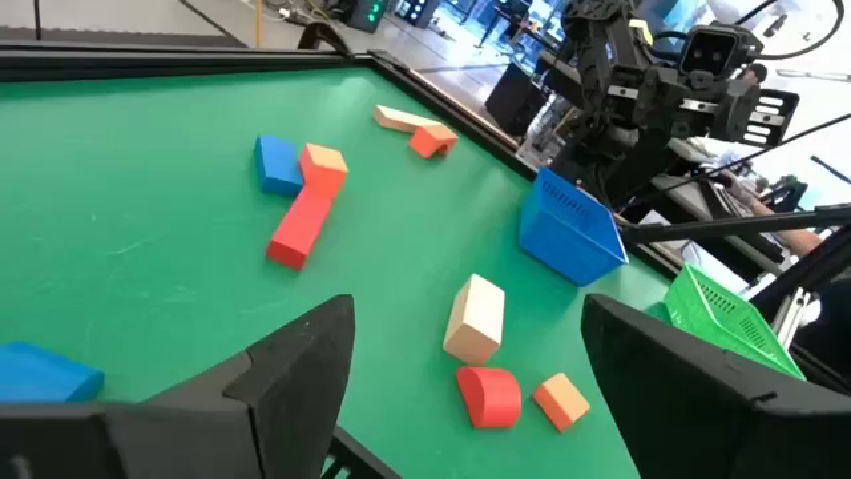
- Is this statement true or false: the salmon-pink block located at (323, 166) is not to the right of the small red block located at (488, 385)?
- true
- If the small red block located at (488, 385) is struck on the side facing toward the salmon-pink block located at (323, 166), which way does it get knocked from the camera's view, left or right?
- right
